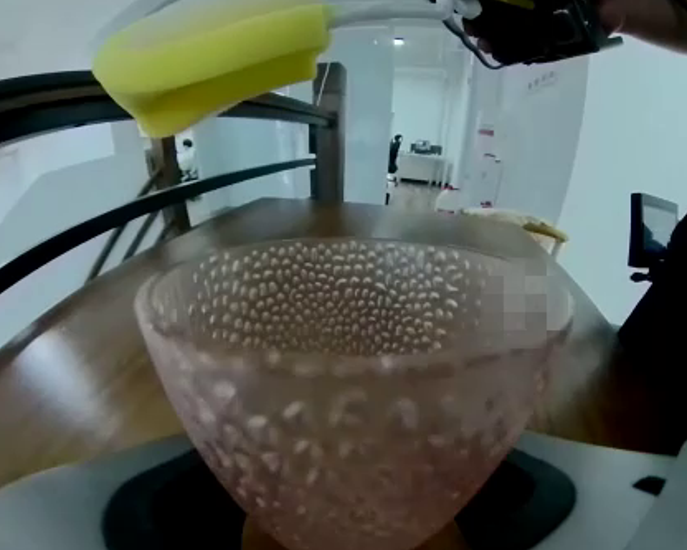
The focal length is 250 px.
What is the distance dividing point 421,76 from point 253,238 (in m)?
6.575

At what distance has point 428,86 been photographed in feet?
15.985

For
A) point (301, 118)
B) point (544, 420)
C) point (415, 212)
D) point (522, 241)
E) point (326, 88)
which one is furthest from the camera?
point (326, 88)

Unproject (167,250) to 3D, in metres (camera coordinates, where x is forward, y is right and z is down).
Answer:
(0.332, -0.264, -0.041)

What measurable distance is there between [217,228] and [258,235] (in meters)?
0.097

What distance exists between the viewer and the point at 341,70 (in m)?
1.132

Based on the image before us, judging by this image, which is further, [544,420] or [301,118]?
[301,118]

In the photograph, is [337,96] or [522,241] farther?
[337,96]

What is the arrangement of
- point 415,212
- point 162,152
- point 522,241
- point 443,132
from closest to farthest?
1. point 522,241
2. point 415,212
3. point 162,152
4. point 443,132

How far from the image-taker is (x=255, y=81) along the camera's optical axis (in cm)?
8.6

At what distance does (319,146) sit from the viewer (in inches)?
46.48

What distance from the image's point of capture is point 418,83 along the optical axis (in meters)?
4.887

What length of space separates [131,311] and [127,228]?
1928 millimetres

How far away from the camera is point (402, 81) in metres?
4.948

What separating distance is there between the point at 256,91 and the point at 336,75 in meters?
1.425

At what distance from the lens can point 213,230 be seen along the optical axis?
405mm

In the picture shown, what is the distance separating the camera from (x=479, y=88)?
7.217 ft

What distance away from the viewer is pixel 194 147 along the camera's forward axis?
3.324 meters

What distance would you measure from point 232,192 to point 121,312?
439.2cm

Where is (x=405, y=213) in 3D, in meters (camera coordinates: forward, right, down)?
(0.505, 0.128, -0.128)

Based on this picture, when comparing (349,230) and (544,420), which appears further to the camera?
(349,230)

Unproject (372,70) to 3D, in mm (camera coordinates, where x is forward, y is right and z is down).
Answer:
(2590, 338, -2499)

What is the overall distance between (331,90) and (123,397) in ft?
4.882
